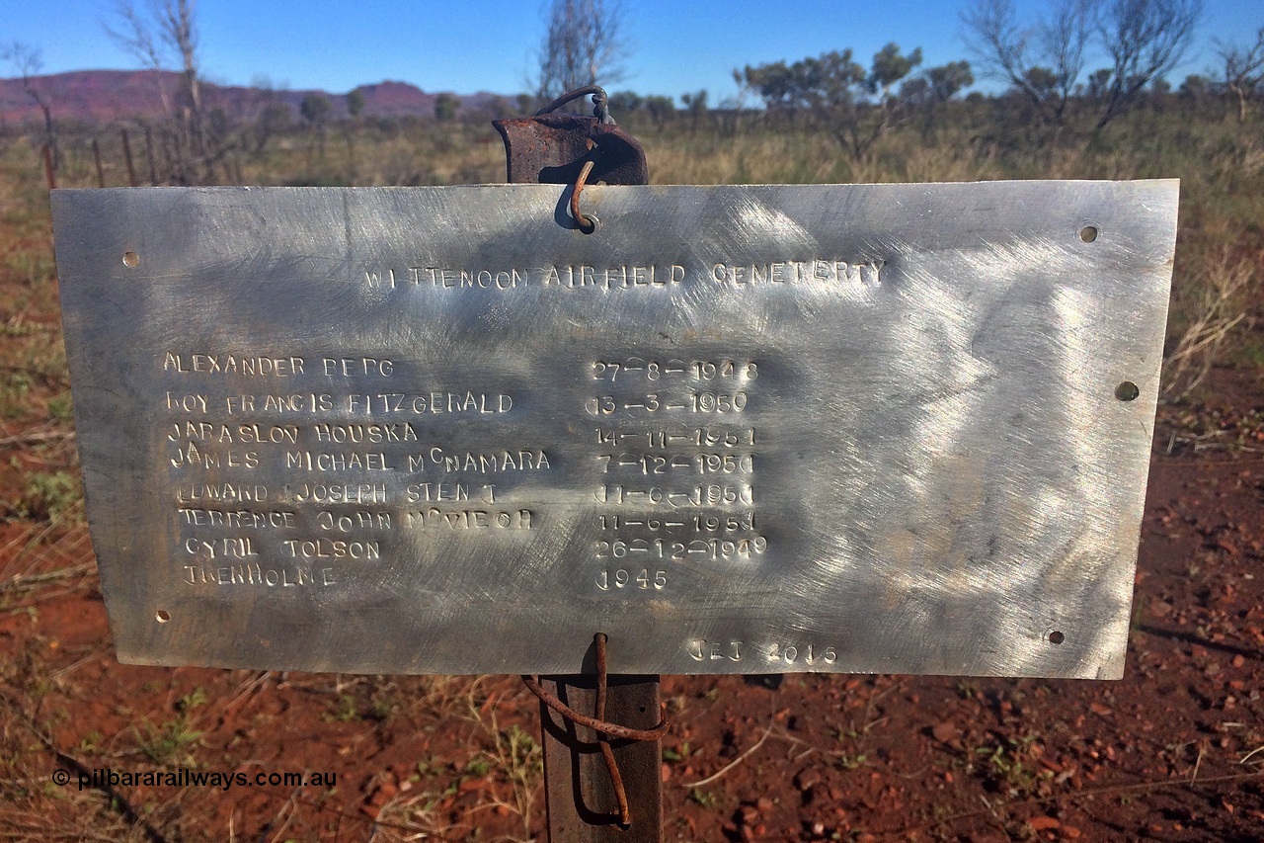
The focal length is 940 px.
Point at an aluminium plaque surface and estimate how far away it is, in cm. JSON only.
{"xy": [614, 424], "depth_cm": 34.2}
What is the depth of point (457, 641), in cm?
36.0
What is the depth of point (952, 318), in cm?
33.5
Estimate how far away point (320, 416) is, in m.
0.34
